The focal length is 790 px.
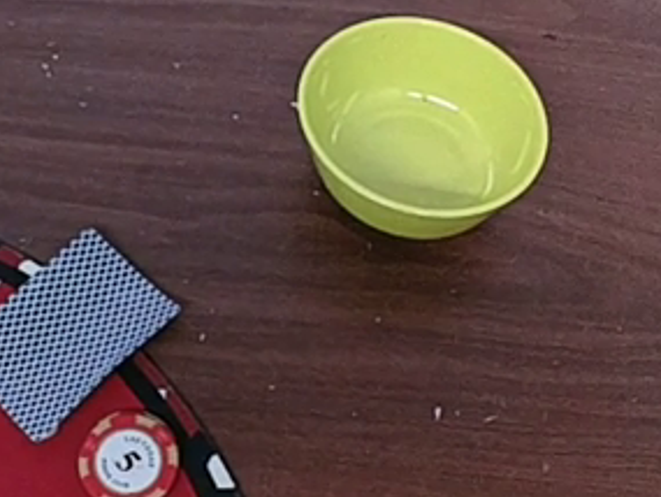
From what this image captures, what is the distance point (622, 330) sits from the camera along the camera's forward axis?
1.179 feet

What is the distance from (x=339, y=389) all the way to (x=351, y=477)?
39mm

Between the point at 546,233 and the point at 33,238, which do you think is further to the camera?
the point at 546,233

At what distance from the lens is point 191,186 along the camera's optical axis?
374 mm

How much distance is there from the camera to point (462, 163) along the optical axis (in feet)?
1.255

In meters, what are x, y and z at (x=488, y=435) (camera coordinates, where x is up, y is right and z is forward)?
(-0.079, 0.069, 0.328)

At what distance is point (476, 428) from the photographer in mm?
329

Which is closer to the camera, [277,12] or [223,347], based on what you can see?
[223,347]

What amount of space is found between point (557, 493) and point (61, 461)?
20.9 centimetres

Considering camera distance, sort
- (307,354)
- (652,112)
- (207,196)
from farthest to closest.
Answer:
(652,112)
(207,196)
(307,354)

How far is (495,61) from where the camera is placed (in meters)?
0.369

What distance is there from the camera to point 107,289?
0.335 metres

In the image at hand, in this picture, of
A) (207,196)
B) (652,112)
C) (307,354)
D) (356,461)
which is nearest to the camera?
(356,461)

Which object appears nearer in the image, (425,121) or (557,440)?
(557,440)

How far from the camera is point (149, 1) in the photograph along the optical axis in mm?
435

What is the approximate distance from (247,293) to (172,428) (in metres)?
0.070

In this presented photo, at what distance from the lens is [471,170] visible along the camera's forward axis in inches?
14.95

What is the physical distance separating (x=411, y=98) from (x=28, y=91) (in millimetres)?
202

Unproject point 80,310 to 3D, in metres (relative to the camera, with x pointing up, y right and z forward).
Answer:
(-0.027, -0.108, 0.329)

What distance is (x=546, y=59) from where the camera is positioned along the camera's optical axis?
44.1 centimetres

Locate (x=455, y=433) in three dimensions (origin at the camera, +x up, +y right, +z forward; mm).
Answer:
(-77, 54, 327)

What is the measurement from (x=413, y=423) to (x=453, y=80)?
16.8 centimetres

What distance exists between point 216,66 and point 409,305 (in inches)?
6.57
